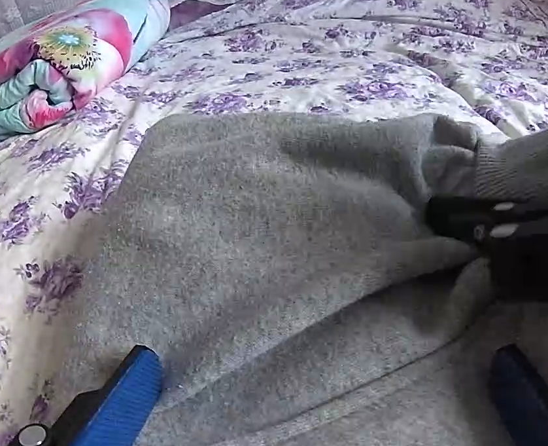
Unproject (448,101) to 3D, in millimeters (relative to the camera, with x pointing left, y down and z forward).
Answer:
(-170, -123, 360)

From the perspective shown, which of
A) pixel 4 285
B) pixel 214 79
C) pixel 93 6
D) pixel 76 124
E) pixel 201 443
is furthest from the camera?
pixel 93 6

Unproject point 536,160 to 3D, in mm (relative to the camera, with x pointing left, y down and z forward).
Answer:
(-94, -24, 122)

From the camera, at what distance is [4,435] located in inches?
5.20

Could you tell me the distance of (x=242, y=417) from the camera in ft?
0.327

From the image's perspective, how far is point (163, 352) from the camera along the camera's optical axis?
0.387 ft

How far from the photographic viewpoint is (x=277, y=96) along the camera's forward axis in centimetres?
40.3

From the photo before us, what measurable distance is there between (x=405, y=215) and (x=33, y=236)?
238 mm

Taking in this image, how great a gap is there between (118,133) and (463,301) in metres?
0.353

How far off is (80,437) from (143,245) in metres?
0.086

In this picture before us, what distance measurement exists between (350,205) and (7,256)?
0.222 metres

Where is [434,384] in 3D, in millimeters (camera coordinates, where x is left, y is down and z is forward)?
(-43, 45, 98)

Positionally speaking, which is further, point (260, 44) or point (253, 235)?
point (260, 44)

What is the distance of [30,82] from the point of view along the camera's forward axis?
1.317 ft

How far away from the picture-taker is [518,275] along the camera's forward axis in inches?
3.39

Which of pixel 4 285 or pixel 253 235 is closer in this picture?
pixel 253 235

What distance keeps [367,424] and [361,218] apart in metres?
0.075

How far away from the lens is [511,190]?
0.124 metres

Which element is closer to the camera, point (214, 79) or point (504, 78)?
point (504, 78)

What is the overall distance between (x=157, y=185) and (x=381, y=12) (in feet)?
1.933

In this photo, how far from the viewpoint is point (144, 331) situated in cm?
12.3

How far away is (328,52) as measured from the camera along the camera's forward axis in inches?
21.88

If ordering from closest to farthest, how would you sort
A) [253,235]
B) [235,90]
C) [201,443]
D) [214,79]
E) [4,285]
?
[201,443] → [253,235] → [4,285] → [235,90] → [214,79]
